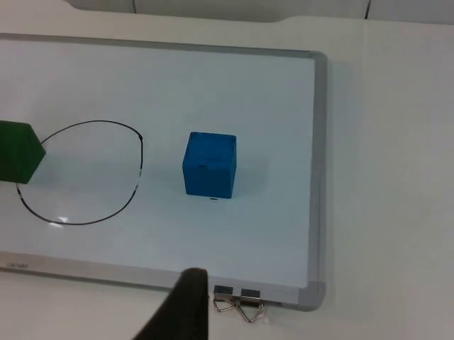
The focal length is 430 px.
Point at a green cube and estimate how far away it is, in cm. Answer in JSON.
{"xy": [18, 151], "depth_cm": 46.2}
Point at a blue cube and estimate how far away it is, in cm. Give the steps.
Location: (209, 165)
Opposite edges: (206, 196), (212, 133)
Apparent size = √((212 - 206)² + (196 - 133)²) = 63 px
True size ≈ 6.7 cm
Distance = focal length × true size / apparent size = 430 × 6.7 / 63 = 45.7 cm
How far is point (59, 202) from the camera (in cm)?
47.1
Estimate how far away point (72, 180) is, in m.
0.49
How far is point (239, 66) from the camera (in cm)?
61.2
